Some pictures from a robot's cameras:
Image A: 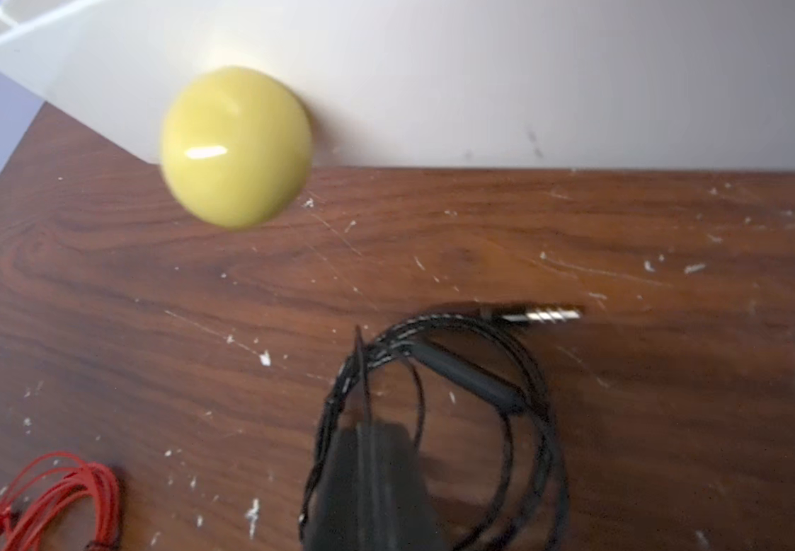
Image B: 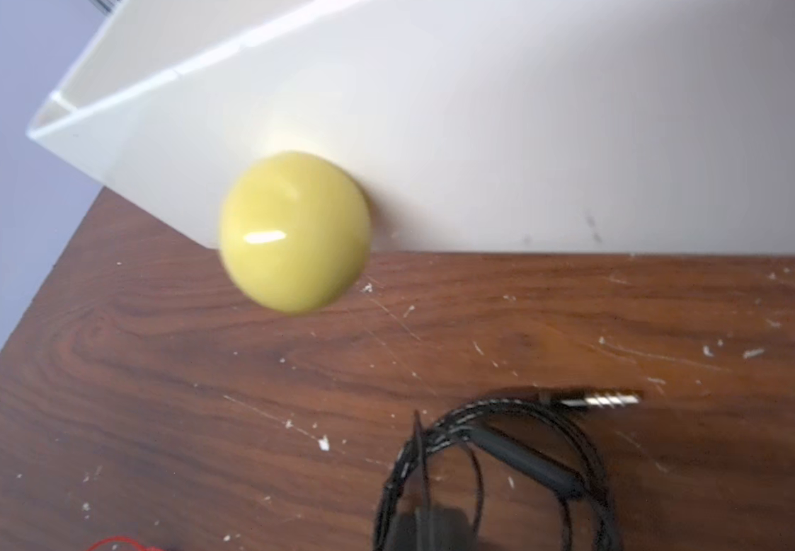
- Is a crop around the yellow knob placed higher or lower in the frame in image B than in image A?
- Lower
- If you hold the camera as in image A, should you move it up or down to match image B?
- Up
